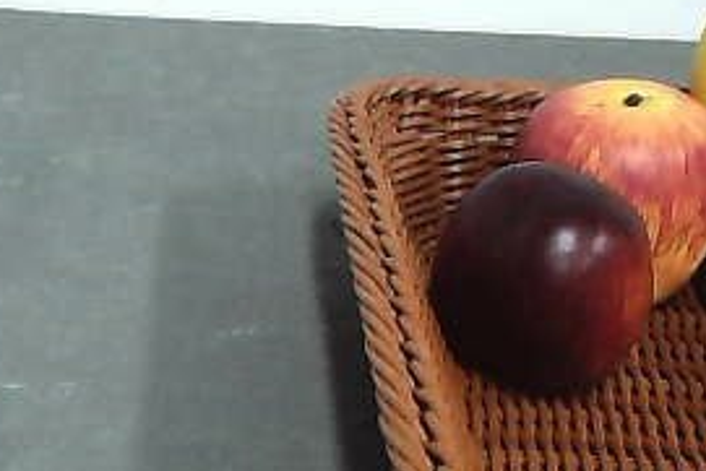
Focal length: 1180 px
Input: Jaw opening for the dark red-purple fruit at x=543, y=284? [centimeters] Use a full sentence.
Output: The breadth of the dark red-purple fruit at x=543, y=284 is about 6.1 centimeters.
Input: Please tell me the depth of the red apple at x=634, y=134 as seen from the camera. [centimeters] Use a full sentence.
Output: The red apple at x=634, y=134 appears at a camera distance of 36.6 centimeters.
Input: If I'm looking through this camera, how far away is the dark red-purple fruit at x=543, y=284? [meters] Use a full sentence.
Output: The range from the camera to the dark red-purple fruit at x=543, y=284 is 0.328 meters.
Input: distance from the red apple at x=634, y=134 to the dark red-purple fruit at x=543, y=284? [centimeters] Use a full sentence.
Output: The red apple at x=634, y=134 and the dark red-purple fruit at x=543, y=284 sit about 7.3 centimeters from each other.
